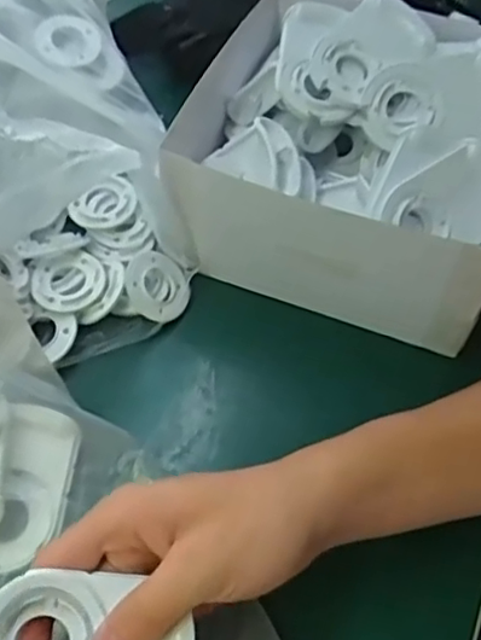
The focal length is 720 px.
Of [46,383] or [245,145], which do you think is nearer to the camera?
[46,383]

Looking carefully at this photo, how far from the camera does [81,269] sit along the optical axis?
0.44 metres

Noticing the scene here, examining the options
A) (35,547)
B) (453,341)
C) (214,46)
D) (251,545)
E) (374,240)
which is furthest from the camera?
(214,46)

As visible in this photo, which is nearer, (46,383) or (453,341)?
(46,383)

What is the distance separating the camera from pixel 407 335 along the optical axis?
1.424 feet

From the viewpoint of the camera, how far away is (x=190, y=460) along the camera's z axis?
39.3 cm

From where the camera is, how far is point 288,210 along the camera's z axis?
0.40 m

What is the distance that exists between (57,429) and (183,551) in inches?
5.29

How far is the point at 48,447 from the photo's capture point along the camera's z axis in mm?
379

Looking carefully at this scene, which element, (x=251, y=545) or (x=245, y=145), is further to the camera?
(x=245, y=145)

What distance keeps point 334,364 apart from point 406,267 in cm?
9.6

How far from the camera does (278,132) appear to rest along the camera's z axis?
17.14 inches

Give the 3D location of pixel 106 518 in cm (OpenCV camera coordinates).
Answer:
(-5.5, 8.2, 29.3)

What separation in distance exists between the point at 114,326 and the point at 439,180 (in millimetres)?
209

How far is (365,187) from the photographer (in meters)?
0.45

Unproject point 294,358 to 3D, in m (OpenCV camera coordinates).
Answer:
(0.034, 0.024, 0.460)

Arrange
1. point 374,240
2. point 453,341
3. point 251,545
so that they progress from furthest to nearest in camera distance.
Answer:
point 453,341 > point 374,240 > point 251,545

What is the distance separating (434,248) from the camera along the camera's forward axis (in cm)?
37.4

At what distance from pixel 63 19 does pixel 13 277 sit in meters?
0.19

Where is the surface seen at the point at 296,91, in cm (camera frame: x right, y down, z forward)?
(3.5, -14.4, 45.8)

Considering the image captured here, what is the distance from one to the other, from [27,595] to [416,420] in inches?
7.29

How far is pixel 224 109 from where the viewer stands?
503 mm

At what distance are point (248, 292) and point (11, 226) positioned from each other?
15.6cm
